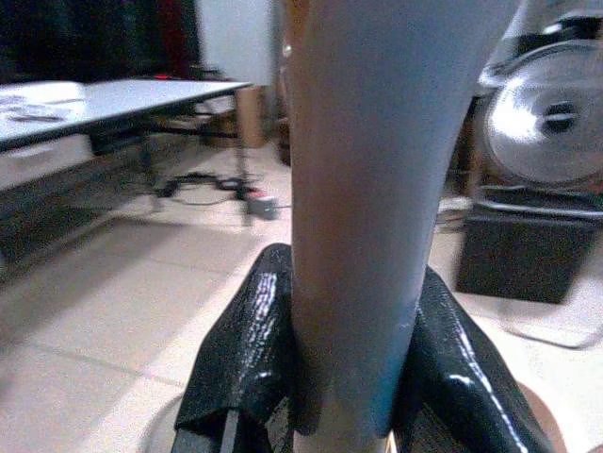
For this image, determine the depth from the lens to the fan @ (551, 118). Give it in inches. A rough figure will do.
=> About 43 inches from the camera.
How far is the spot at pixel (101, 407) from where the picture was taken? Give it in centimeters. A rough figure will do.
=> About 95 centimeters.
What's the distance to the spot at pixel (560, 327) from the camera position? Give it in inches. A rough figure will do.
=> It's about 44 inches away.
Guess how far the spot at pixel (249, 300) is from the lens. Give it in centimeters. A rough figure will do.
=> Roughly 7 centimeters from the viewpoint.
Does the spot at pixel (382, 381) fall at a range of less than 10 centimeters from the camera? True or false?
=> true
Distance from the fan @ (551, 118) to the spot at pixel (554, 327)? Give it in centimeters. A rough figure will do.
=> Around 60 centimeters.
